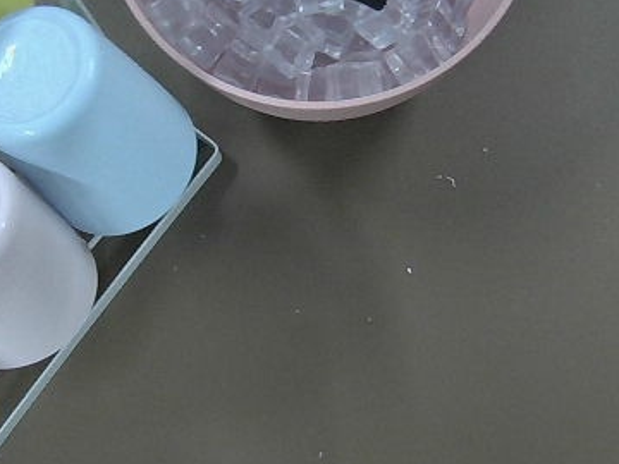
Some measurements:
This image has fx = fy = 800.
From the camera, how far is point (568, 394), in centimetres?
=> The depth is 41.8 cm.
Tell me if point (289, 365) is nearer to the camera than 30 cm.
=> No.
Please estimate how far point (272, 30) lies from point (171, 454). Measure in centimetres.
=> Around 22.8 cm, point to point.
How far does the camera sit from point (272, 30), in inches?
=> 16.1 in from the camera.
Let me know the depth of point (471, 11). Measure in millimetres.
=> Looks like 395 mm.
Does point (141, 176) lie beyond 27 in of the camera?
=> No.
